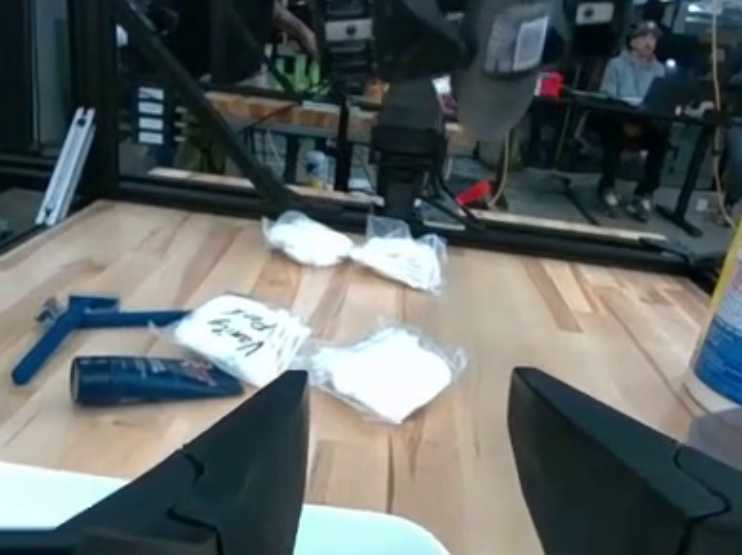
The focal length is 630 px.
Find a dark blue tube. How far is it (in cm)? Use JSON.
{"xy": [113, 380], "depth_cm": 37.1}
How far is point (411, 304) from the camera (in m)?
0.581
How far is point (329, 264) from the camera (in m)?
0.637
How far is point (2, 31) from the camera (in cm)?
269.6
